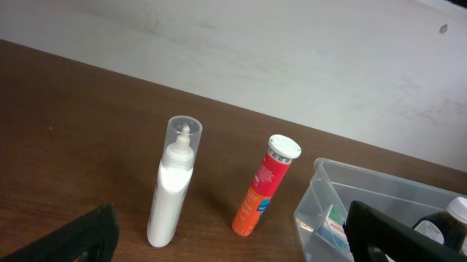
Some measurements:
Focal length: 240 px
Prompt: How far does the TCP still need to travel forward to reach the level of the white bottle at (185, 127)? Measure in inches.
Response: around 4.4 in

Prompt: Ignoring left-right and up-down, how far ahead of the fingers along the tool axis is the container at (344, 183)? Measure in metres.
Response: around 0.192 m

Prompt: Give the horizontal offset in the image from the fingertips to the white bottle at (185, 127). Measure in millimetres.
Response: left by 40 mm

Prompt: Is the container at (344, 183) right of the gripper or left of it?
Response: right

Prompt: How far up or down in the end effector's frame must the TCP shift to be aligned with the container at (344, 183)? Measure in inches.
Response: down by 5.4 in

